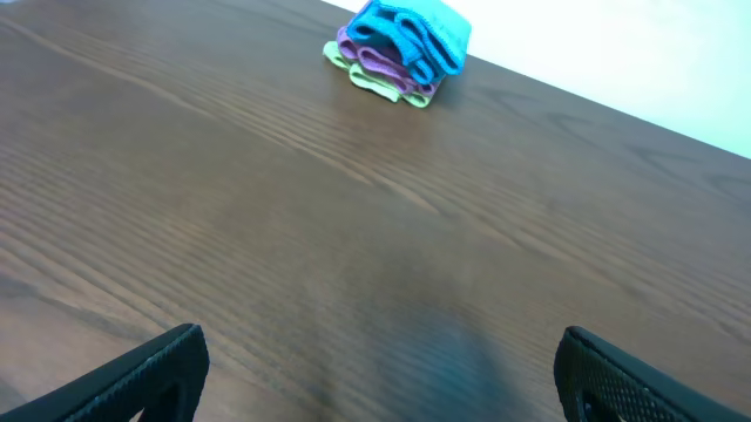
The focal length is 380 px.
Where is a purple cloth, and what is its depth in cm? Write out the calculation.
Pixel: (381, 60)
Edge pixels: (338, 33), (432, 93)
Size in the image = √((432 - 338)² + (93 - 33)²) = 112 px
Actual size ≈ 12.2 cm
Distance from the camera = focal length · actual size / size in the image = 380 · 12.2 / 112 = 41.4 cm
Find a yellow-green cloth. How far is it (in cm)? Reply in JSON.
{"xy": [369, 81], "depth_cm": 42.5}
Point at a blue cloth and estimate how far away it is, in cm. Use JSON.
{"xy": [418, 25], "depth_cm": 34.9}
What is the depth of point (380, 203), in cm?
31.8
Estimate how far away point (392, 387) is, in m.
0.219
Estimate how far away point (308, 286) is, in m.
0.252
